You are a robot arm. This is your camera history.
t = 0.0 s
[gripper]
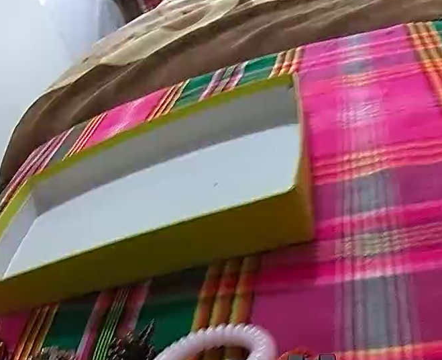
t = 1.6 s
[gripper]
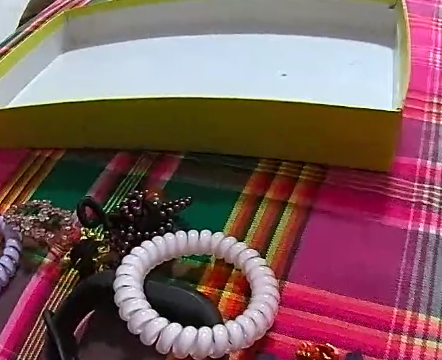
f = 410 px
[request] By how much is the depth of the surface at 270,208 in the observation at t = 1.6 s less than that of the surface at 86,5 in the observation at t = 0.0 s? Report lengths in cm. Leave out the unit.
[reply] 223.2
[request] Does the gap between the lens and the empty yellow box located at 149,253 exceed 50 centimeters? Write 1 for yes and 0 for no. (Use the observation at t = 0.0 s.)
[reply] 0
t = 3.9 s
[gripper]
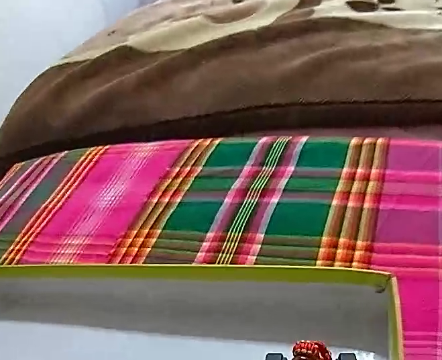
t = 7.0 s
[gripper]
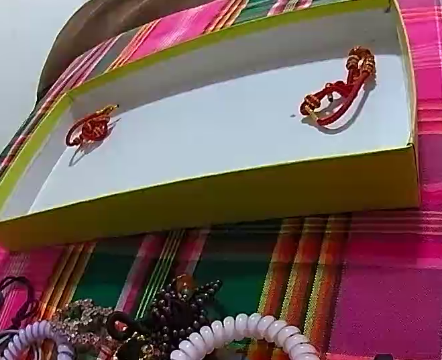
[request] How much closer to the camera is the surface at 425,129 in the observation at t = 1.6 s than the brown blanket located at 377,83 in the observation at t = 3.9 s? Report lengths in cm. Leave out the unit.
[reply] 38.9
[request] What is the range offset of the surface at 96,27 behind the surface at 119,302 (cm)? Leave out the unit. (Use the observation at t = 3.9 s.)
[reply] 177.1
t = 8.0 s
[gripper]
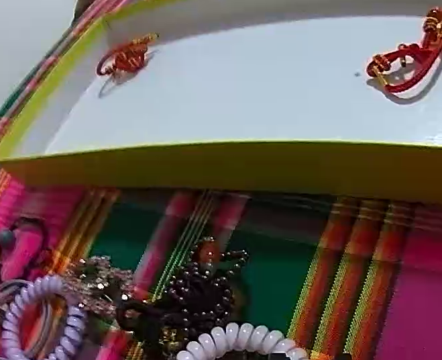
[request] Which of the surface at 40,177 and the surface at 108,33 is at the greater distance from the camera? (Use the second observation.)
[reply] surface at 108,33
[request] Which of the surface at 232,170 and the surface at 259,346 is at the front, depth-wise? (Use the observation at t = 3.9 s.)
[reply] surface at 259,346
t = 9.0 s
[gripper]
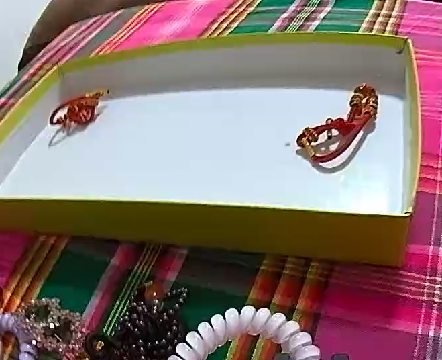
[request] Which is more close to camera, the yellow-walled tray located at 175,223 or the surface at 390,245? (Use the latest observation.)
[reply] surface at 390,245
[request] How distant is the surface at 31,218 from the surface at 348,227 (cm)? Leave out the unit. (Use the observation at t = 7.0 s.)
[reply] 17.8
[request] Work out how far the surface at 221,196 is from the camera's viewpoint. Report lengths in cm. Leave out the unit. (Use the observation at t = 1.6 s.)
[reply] 17.8
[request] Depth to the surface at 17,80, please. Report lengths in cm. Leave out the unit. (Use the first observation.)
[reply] 183.4
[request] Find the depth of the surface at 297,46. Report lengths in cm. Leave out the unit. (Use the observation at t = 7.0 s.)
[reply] 27.0
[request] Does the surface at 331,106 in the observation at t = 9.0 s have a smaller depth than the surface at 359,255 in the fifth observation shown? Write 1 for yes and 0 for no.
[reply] 0
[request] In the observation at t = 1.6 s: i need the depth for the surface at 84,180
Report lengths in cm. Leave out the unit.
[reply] 20.5
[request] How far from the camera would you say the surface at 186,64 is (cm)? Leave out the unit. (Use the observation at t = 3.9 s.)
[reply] 73.9
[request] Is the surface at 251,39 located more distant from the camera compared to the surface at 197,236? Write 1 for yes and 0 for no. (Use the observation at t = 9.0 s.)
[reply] 1
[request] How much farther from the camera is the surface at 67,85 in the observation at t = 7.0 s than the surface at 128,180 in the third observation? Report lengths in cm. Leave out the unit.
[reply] 11.7
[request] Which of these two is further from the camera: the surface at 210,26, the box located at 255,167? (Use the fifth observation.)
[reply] surface at 210,26
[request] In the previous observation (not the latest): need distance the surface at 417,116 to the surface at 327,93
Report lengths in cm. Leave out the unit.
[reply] 4.6
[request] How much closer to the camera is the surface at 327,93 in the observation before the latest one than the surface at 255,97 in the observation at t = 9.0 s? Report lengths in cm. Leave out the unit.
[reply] 7.7
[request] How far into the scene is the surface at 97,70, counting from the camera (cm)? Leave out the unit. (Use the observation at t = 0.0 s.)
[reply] 98.7
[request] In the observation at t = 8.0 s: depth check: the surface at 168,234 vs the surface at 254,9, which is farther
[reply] surface at 254,9
